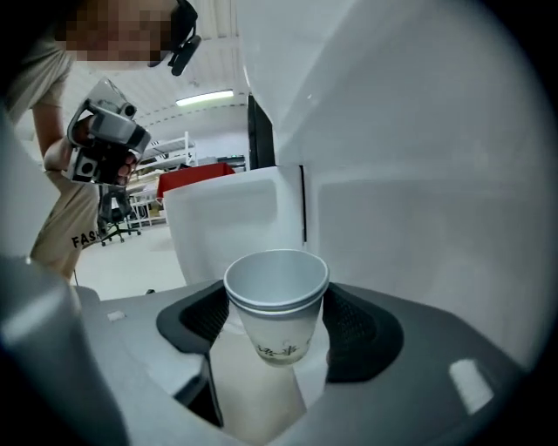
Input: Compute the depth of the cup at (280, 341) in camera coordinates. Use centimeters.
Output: 7 cm
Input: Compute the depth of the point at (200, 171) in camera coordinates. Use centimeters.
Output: 124 cm
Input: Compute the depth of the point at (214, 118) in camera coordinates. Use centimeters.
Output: 300 cm
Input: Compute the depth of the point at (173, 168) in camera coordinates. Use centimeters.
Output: 274 cm
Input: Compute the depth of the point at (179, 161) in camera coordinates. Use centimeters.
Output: 256 cm
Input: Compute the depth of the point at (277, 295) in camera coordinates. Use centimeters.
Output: 10 cm
